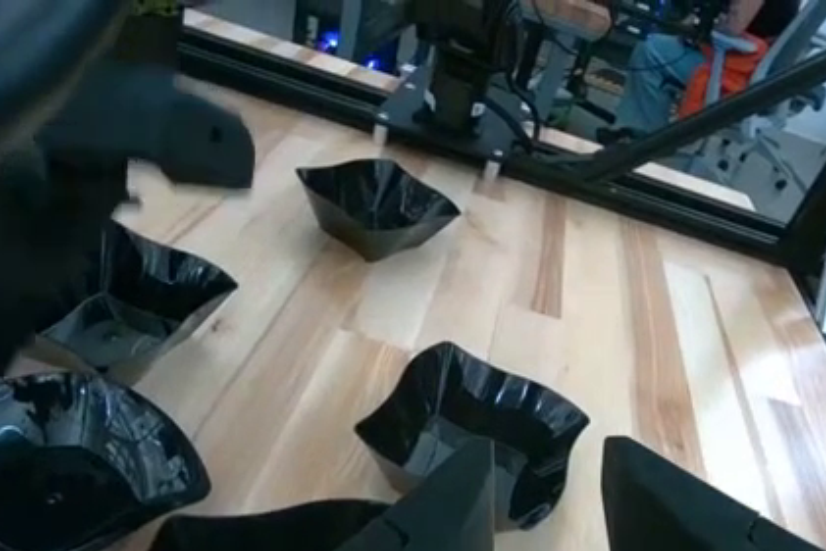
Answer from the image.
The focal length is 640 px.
lateral correction for the glossy black plate at pixel column 16, row 473 = left
Image-frame vertical shift to point the gripper at the glossy black plate at pixel column 16, row 473 = down
jaw tips to the glossy black plate at pixel column 16, row 473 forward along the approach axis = 9.7 cm
